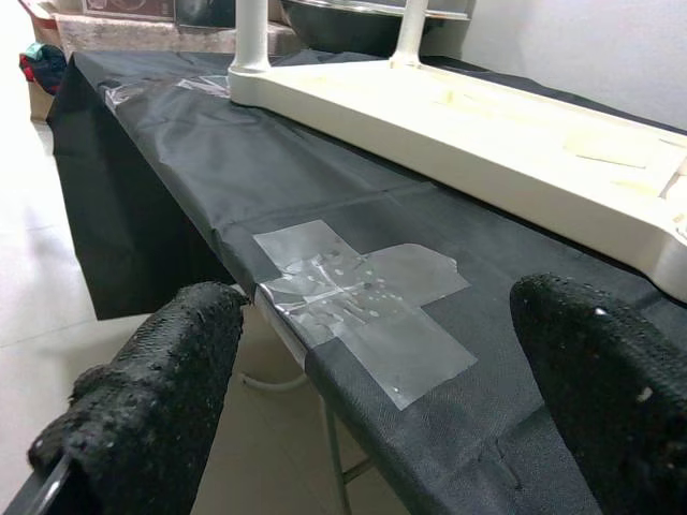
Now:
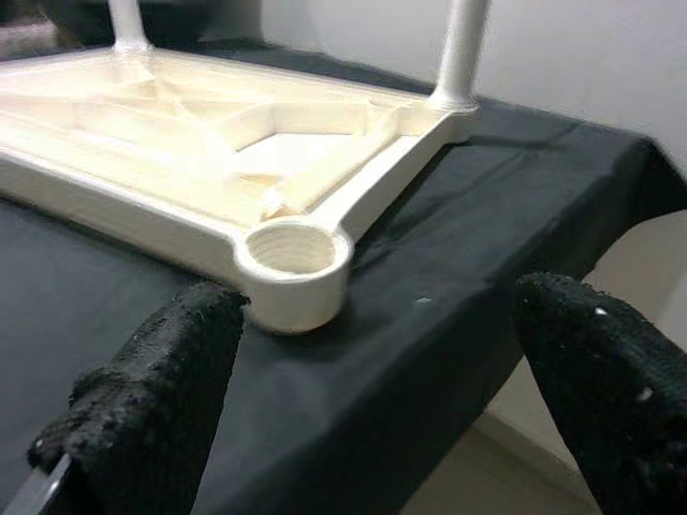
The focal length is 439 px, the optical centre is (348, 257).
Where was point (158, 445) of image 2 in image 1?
on the gripper
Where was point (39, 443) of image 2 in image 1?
on the gripper
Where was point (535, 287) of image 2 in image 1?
on the gripper
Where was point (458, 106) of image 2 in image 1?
out of view
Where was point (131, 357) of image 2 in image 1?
on the gripper
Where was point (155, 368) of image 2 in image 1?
on the gripper
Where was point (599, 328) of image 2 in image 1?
on the gripper
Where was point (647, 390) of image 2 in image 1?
on the gripper
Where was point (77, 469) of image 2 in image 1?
on the gripper
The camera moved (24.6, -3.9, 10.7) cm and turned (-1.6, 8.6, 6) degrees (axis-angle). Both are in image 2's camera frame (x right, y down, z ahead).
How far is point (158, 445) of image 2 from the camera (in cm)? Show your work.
Match in image 1: it moves with the camera, so can't triangulate
Depth by eye ≈ 6.1 cm
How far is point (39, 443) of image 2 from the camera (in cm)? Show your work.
Match in image 1: it moves with the camera, so can't triangulate
Depth by eye ≈ 5.4 cm
